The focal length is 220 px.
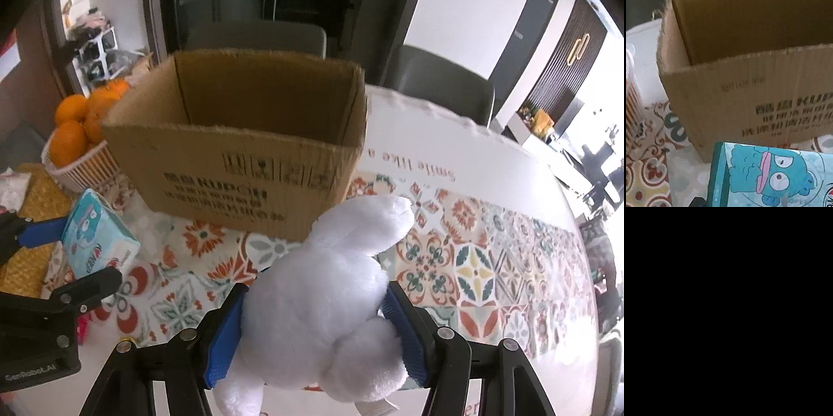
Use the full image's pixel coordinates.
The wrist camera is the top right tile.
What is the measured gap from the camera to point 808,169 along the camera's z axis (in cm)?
9.7

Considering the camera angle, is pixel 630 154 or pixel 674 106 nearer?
pixel 674 106

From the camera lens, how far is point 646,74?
0.395 metres

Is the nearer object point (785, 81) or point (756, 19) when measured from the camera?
point (785, 81)

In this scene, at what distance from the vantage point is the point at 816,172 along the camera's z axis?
0.313 feet

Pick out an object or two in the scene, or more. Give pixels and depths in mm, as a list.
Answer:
- open cardboard box [787,85]: 175 mm
- blue cartoon tissue pack [776,194]: 95 mm

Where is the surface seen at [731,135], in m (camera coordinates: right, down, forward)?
(0.002, 0.031, 0.220)

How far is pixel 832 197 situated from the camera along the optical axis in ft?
0.290

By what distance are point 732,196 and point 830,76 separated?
129 mm

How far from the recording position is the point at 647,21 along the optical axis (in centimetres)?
53.3

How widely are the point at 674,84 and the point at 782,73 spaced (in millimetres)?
79

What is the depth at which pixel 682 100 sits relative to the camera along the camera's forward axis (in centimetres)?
16.9

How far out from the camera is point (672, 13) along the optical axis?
237 mm

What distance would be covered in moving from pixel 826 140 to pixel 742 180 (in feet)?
0.644

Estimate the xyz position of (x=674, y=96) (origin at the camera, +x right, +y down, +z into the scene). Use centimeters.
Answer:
(-4.1, -0.6, 16.4)

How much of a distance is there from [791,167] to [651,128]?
10.17 inches

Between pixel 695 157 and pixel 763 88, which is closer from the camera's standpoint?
pixel 763 88

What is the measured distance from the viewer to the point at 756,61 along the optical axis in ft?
0.493
